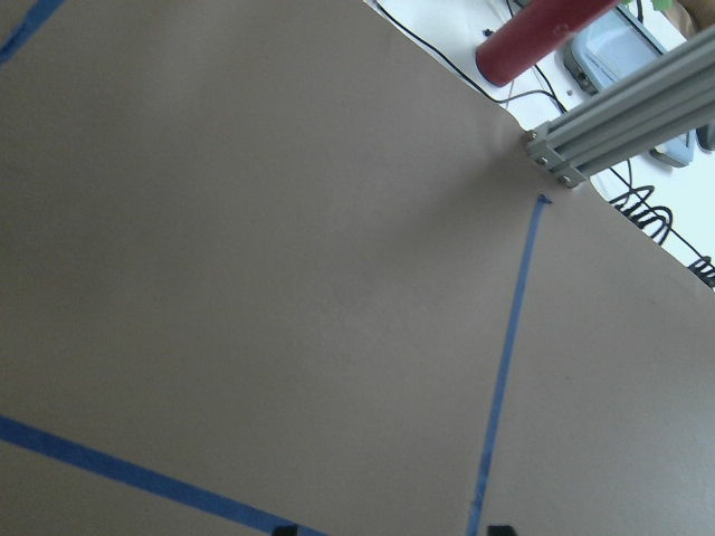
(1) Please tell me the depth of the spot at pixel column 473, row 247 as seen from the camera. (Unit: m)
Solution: 0.433 metres
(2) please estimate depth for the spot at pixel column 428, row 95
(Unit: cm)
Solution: 45.5 centimetres
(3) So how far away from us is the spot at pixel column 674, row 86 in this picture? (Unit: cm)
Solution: 38.9 centimetres
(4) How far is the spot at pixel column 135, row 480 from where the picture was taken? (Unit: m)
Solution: 0.265 metres
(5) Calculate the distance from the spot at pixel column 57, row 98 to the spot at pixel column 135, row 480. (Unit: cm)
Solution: 21.5 centimetres
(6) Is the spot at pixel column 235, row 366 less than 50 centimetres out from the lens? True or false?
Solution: true
